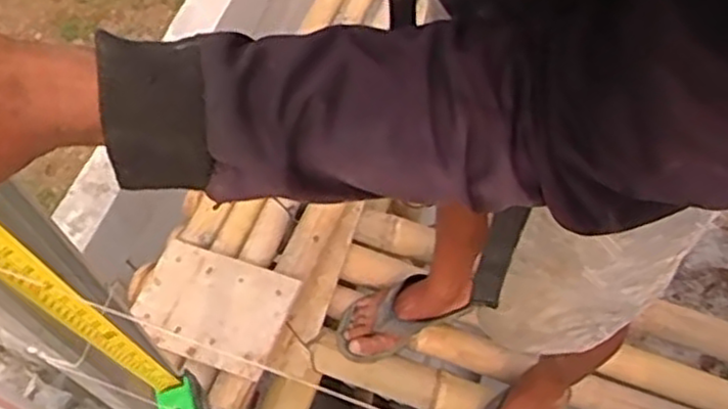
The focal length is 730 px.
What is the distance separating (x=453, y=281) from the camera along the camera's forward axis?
120.8 centimetres

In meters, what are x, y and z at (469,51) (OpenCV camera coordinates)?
(0.049, -0.070, 0.333)

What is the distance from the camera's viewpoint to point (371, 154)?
1.072 feet

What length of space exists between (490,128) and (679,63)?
0.085 metres

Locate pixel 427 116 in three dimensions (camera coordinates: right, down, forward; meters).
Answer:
(0.028, -0.039, 0.322)

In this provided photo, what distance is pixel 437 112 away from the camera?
322mm

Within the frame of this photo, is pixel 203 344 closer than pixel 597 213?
No

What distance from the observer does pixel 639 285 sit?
62.8cm

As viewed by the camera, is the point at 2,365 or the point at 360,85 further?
the point at 2,365

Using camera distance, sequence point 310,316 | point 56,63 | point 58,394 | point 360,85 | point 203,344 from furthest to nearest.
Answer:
point 58,394 > point 310,316 > point 203,344 > point 360,85 > point 56,63

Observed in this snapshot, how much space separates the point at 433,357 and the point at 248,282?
350mm

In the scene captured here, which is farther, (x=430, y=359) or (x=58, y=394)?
(x=58, y=394)

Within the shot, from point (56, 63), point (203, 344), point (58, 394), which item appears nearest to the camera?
point (56, 63)

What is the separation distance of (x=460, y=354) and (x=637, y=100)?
1019 mm

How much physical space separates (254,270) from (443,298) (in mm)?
321

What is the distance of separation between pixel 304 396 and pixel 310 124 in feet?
3.420

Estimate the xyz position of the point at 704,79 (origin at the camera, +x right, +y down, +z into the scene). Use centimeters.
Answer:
(11.9, -4.4, 25.2)

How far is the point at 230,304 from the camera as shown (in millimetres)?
1172

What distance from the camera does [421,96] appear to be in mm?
323

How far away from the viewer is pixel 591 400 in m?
1.274

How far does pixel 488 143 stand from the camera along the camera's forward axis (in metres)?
0.322

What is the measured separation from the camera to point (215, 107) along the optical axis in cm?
29.9

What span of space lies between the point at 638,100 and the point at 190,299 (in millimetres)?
996
